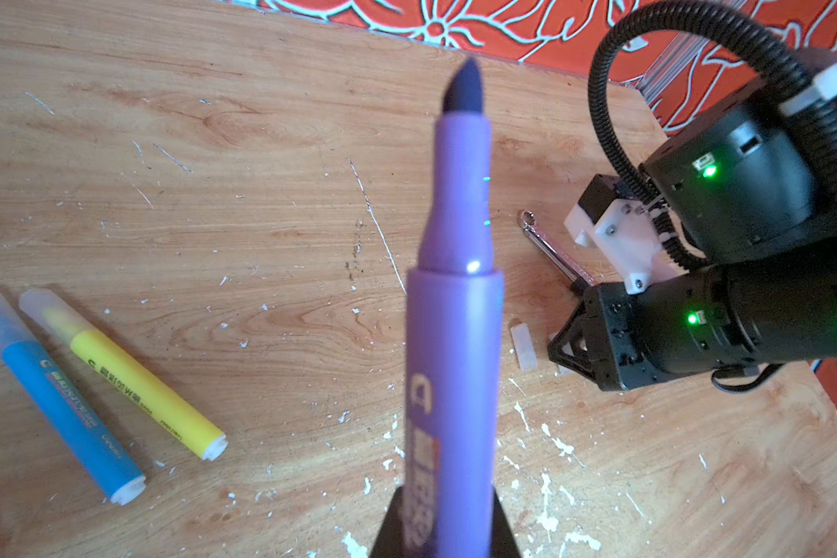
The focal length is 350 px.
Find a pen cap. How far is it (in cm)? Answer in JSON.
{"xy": [41, 304], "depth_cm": 20.1}
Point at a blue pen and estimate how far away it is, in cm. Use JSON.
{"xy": [118, 477], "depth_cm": 17.9}
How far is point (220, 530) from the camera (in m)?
0.20
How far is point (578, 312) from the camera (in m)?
0.28
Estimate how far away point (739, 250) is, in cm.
15.9
